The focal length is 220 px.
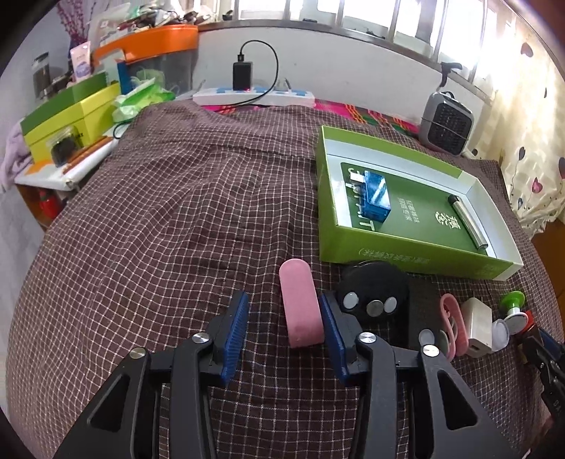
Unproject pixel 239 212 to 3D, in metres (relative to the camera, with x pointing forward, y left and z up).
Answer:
(0.168, 0.034, 0.022)

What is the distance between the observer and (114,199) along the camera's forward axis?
0.154 m

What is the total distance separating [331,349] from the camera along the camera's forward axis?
8.5cm

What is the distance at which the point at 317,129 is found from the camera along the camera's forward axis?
270mm

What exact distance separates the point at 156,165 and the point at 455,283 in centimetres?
30.5

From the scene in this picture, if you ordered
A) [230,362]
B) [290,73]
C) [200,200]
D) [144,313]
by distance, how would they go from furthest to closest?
[290,73] → [200,200] → [144,313] → [230,362]

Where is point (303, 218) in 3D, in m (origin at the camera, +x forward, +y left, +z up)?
(0.166, -0.017, 0.016)

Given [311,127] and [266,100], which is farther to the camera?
[266,100]

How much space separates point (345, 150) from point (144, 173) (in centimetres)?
21.4

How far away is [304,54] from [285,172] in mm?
462

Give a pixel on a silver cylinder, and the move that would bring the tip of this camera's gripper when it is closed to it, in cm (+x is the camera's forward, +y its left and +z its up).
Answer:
(468, 221), offset (5.1, -21.5, 5.6)

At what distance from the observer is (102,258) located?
4.95 inches

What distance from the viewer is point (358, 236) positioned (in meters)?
0.116

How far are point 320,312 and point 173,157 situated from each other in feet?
0.678

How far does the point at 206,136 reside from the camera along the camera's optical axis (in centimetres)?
22.3

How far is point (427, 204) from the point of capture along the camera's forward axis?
0.198m

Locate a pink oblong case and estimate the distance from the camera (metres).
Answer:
(300, 304), 0.106 metres

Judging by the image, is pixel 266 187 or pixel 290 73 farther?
pixel 290 73

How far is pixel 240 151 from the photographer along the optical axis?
0.718ft
